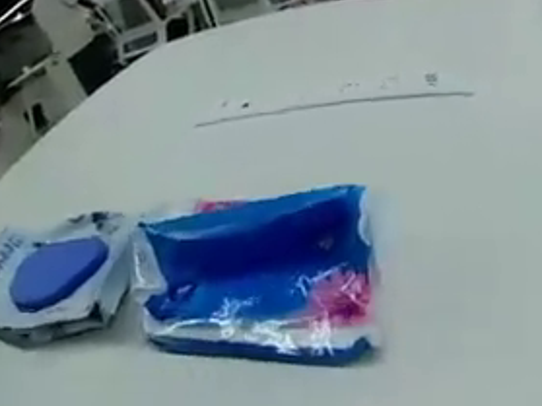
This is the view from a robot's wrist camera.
[INFO] range to the blue tissue pack: 215 mm.
[INFO] the blue tissue pack real width: 79 mm.
